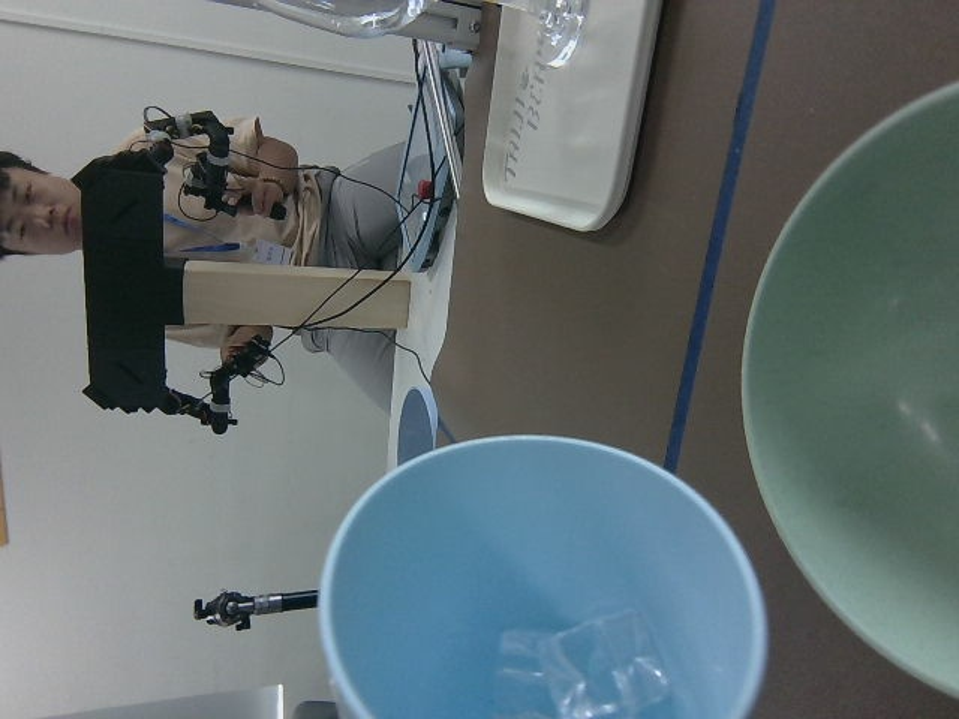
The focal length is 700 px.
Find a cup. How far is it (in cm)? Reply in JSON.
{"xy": [540, 584], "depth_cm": 20.2}
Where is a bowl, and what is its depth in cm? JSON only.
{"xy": [869, 451], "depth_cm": 20.8}
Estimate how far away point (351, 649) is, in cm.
16.3
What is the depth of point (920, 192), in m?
0.180
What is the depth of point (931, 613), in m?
0.173
